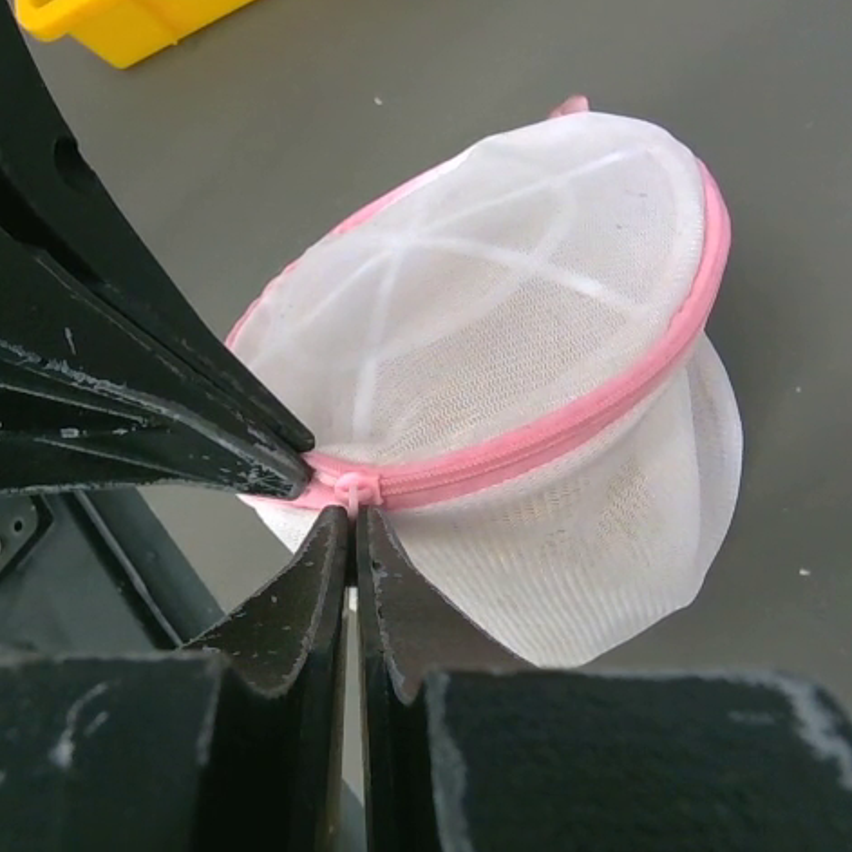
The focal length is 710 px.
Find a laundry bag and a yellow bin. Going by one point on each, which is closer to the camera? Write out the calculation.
Laundry bag: pixel (494, 359), depth ≈ 15.5 cm
Yellow bin: pixel (125, 24), depth ≈ 37.6 cm
Comparison: 15.5 < 37.6
Closer to the camera: laundry bag
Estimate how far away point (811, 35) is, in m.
0.274
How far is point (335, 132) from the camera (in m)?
0.352
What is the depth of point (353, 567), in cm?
11.2
